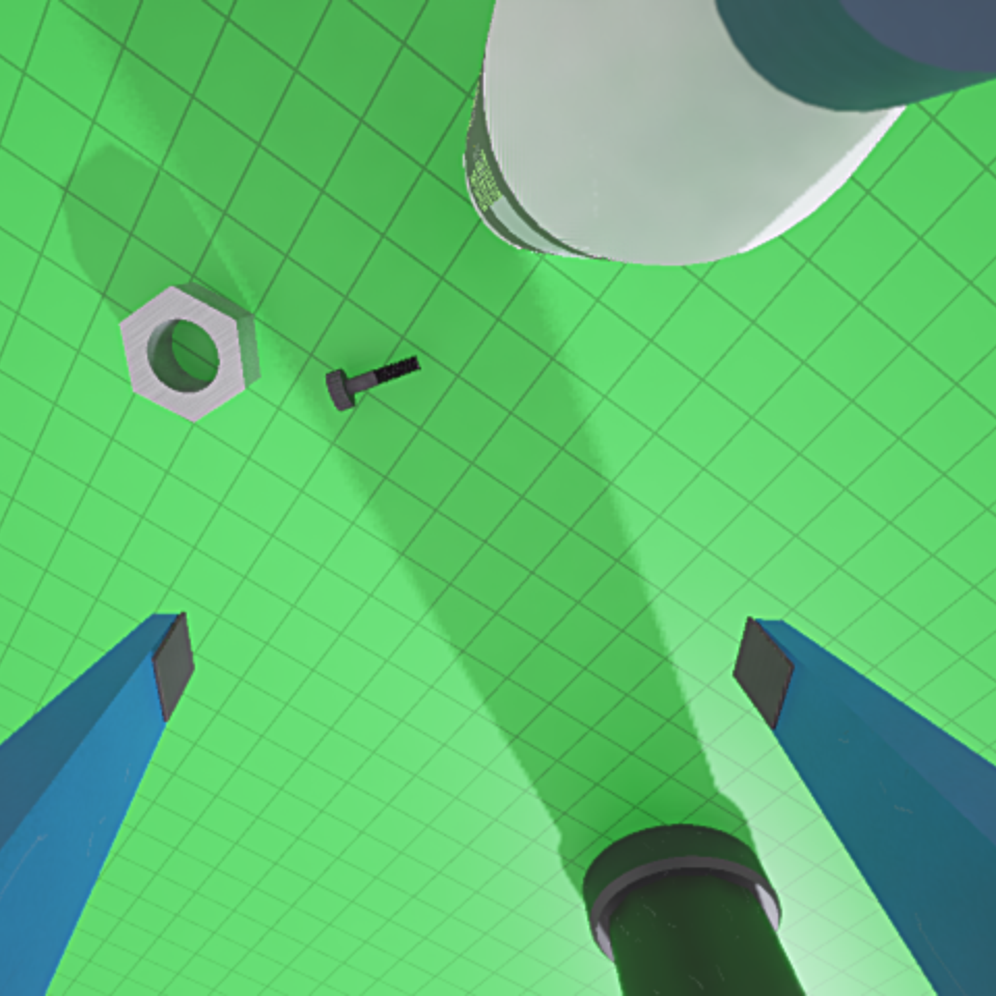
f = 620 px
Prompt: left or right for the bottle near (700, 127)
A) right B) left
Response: A)

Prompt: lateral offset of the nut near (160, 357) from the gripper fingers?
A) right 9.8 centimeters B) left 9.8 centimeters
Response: B)

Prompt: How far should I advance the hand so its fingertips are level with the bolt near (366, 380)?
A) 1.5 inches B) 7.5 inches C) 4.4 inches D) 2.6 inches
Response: C)

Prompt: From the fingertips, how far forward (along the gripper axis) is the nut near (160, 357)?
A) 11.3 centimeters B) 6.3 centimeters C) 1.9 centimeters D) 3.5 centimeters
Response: A)

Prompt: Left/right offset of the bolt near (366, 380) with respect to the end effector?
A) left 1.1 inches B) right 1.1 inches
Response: A)

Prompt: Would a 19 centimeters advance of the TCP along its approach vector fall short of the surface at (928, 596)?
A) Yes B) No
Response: B)

